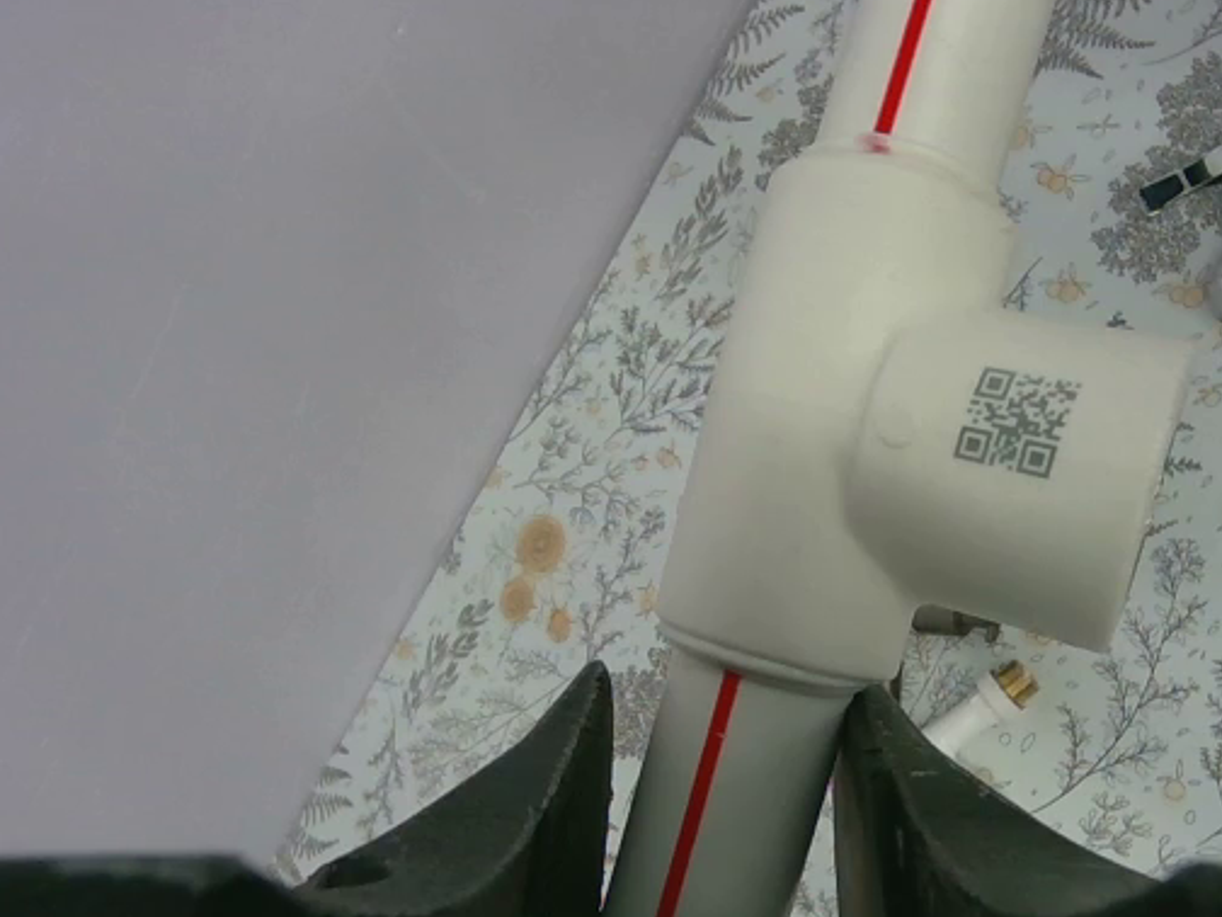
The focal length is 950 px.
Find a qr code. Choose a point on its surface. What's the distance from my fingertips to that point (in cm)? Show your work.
Where the fingertips would meet: at (729, 691), depth ≈ 14.9 cm
Qr code: at (1021, 411), depth ≈ 9.9 cm
Ahead = object depth − fingertip depth = 9.9 − 14.9 = -5.0 cm
Right of the fingertips ≈ 3.1 cm
Down from the fingertips ≈ -3.6 cm
Total distance = √(ahead² + right² + down²) = √((-5.0)² + 3.1² + (-3.6)²) = 6.9 cm
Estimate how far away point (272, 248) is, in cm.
46.2
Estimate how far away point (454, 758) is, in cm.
64.1
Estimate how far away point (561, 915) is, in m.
0.096
